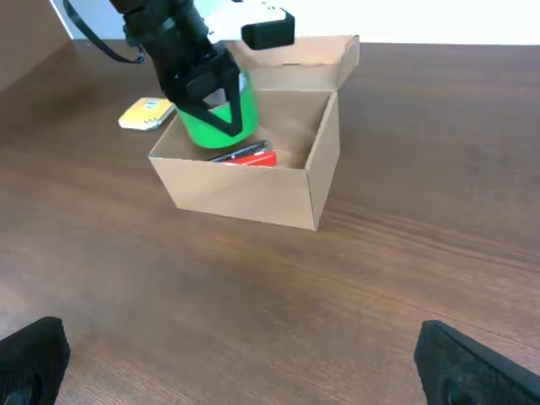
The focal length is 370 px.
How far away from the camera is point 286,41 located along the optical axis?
0.343 m

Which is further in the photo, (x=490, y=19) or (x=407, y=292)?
(x=490, y=19)

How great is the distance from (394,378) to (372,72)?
0.487 m

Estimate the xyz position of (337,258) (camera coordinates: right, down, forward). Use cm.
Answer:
(7.3, 6.1, 40.8)

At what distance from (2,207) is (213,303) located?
435 mm

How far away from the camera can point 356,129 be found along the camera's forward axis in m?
0.539

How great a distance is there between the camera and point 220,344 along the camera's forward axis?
0.366 m

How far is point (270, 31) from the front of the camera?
0.330 meters

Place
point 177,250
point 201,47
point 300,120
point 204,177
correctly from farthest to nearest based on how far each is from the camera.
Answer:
point 300,120 → point 177,250 → point 204,177 → point 201,47

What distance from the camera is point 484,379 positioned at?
0.073m

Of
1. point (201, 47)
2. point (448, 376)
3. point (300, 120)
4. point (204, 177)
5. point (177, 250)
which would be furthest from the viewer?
point (300, 120)

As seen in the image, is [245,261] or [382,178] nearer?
[245,261]

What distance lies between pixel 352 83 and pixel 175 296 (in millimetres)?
441

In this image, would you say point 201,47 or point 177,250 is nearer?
point 201,47

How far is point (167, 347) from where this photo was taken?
1.222 feet

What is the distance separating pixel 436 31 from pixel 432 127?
23.5cm

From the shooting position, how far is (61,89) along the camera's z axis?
2.711ft

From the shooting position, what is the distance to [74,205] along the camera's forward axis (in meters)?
0.543

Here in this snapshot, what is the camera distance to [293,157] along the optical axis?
0.523 m

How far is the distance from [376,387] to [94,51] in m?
0.995

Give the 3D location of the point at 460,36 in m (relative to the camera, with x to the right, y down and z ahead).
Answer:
(0.315, -0.276, 0.632)

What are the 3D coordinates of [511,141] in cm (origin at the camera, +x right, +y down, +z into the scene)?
(29.7, -7.6, 47.4)

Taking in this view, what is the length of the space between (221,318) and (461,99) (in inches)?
17.66
